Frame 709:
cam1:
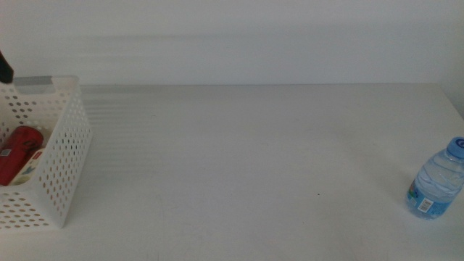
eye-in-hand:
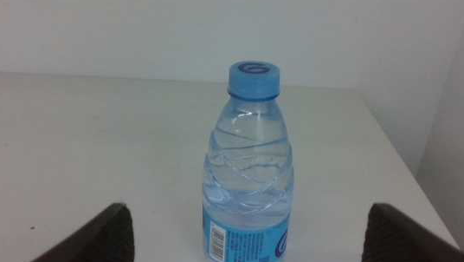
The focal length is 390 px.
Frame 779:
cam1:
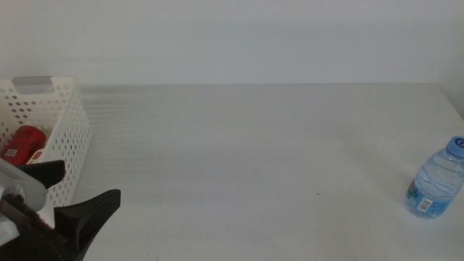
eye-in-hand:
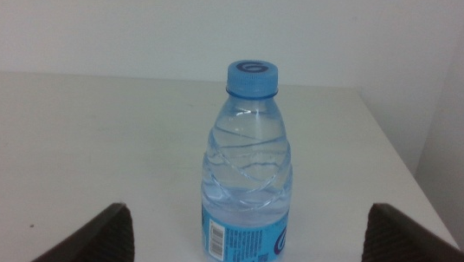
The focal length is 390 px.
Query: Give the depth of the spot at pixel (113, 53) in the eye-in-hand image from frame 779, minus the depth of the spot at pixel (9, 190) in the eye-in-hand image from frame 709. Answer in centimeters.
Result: 25.2cm.
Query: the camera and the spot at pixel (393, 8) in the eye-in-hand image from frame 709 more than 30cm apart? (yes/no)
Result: Yes.
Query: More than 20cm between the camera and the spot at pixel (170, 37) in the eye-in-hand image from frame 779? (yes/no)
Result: Yes.
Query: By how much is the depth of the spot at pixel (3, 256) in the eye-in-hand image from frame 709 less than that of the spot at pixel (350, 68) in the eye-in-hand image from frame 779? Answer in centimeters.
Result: 32.8cm.
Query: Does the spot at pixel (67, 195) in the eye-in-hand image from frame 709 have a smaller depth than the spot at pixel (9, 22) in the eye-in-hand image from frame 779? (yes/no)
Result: Yes.
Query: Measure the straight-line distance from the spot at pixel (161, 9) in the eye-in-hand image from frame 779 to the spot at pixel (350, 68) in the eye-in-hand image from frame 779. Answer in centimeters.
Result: 31.3cm.
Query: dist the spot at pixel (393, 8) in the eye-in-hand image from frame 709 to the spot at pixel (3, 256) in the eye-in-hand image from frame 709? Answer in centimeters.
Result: 57.5cm.
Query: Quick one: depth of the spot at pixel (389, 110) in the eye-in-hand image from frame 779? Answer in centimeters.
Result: 67.3cm.
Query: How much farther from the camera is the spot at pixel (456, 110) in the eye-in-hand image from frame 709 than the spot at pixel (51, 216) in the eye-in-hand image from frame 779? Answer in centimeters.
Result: 26.1cm.
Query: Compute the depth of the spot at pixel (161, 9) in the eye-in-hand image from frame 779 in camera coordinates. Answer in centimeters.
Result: 59.2cm.
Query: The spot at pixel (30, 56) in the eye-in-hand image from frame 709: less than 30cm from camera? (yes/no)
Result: No.
